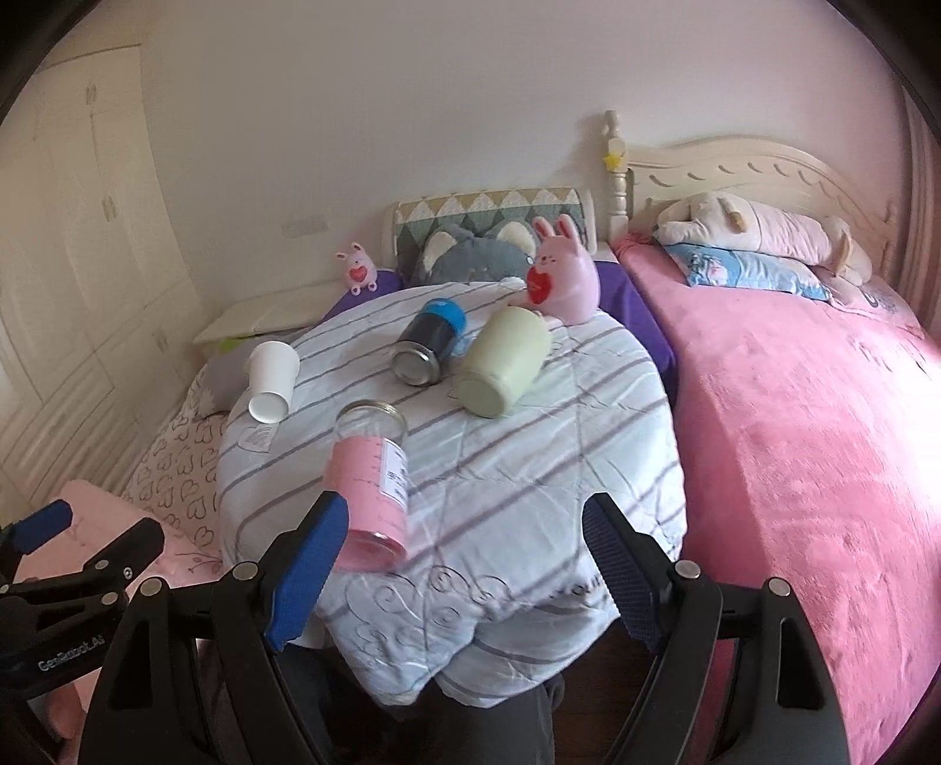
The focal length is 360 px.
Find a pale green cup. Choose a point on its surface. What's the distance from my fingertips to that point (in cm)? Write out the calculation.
Where the fingertips would meet: at (465, 503), depth: about 12.9 cm
Pale green cup: at (504, 359), depth: about 33.5 cm
Forward = object depth - fingertip depth = 33.5 - 12.9 = 20.6 cm
Right of the fingertips: about 3.8 cm
Down from the fingertips: about -7.7 cm
Straight-line distance = sqrt(forward^2 + right^2 + down^2) = sqrt(20.6^2 + 3.8^2 + (-7.7)^2) = 22.3 cm
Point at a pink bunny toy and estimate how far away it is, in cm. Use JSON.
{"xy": [563, 288], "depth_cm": 44.2}
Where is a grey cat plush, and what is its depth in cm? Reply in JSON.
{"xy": [456, 256], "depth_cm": 105.6}
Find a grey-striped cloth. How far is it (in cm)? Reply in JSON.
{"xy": [498, 598], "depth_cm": 23.3}
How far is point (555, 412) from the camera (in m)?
0.349
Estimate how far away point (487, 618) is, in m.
0.246
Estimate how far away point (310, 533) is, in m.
0.092
